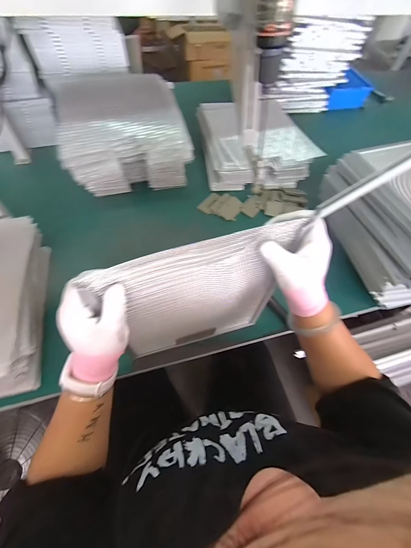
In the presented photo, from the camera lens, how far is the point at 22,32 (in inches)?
26.24

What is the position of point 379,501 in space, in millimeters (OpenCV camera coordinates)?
(79, 103, 115)

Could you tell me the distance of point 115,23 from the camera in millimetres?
711

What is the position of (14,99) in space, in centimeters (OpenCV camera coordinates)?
(-53.6, -49.0, 71.0)

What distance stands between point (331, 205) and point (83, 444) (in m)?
0.426

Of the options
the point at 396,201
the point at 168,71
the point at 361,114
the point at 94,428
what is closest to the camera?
the point at 94,428

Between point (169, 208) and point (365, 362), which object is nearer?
point (365, 362)

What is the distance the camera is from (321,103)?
1.050 metres

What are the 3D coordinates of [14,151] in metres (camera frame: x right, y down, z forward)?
(-0.591, -0.380, 0.783)

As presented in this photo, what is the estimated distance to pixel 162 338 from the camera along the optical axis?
1.624 feet

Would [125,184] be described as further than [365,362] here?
Yes

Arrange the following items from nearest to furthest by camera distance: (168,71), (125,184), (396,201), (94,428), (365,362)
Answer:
(94,428) → (365,362) → (396,201) → (125,184) → (168,71)

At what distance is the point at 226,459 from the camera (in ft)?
1.018

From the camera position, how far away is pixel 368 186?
0.906 ft

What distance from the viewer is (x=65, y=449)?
31.6cm

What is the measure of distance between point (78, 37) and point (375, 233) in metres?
0.935

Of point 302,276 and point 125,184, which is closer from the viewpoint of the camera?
point 302,276

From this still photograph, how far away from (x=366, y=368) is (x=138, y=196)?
69.9 cm

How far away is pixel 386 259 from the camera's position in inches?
21.19

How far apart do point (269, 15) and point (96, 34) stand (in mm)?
751

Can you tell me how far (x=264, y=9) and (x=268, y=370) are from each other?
2.425 feet

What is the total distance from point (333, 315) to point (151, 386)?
54.2cm

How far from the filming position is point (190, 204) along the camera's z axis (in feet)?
2.494
